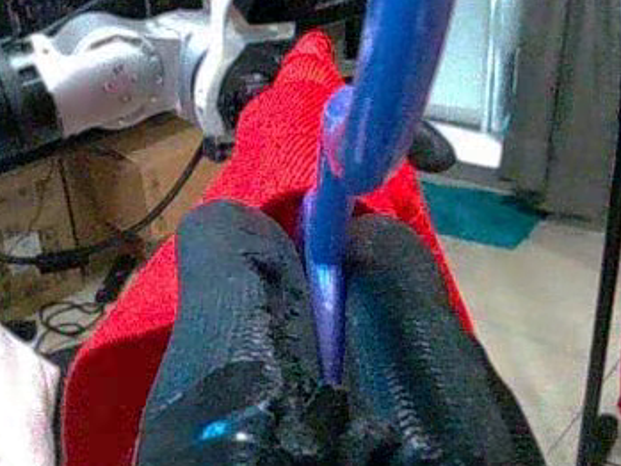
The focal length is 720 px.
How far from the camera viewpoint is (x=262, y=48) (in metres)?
0.37

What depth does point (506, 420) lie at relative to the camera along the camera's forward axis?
0.07m

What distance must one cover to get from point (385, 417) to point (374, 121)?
2.6 centimetres

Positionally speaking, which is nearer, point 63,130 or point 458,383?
point 458,383

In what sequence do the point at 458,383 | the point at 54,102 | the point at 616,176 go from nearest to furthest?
the point at 458,383 → the point at 54,102 → the point at 616,176

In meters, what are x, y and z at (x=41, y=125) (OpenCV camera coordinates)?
(-0.148, -0.059, 0.378)

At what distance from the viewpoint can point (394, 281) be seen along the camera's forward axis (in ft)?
0.25

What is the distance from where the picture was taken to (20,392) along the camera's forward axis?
0.86 meters

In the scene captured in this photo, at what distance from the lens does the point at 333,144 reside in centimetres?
6.8

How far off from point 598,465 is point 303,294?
3.934 ft

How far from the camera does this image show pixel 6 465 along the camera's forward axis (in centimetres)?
80.4

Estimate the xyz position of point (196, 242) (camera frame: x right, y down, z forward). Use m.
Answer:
(-0.013, 0.001, 0.083)

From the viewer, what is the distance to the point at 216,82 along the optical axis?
1.223 ft

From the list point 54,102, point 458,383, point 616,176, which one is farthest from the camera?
point 616,176

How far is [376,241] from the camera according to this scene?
0.08 m

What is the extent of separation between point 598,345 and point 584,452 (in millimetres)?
191

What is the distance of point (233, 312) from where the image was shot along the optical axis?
0.07m

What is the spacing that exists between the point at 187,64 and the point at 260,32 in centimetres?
5.2

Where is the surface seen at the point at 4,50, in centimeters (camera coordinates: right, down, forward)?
(-16.7, -9.9, 37.1)

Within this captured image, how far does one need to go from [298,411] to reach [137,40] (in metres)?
0.37

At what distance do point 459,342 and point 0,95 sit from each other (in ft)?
1.15

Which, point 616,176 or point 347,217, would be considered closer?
point 347,217
